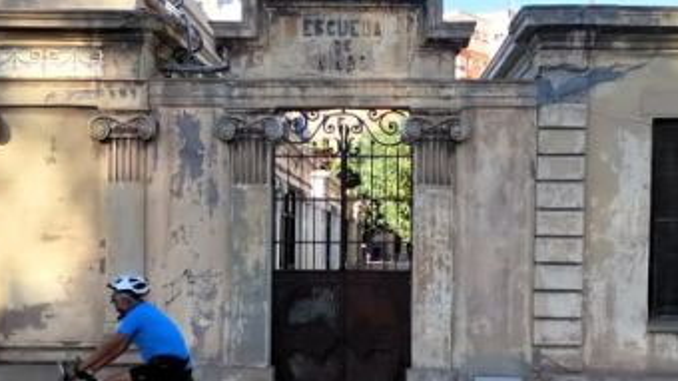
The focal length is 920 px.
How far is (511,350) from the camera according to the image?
968 centimetres

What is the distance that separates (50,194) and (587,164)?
5.78m

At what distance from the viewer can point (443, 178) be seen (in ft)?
32.2

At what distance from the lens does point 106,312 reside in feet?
32.7

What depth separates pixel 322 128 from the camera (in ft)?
33.1

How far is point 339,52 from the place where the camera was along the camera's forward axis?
9943 millimetres

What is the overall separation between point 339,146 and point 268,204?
39.6 inches

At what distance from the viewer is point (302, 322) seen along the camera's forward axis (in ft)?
33.0

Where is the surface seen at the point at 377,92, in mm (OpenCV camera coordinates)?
(415, -1033, 9854)

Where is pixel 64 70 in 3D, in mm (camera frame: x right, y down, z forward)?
(-2954, -1283, 10099)

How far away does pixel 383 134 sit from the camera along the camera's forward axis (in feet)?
33.2

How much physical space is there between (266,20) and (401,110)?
5.67 ft

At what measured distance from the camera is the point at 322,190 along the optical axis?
10651 millimetres

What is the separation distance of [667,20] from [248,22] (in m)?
4.33

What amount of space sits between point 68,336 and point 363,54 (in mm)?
4421

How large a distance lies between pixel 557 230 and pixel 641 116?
147cm

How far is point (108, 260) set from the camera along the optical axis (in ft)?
32.7

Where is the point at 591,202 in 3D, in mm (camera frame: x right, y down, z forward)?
(2647, 127, 9618)
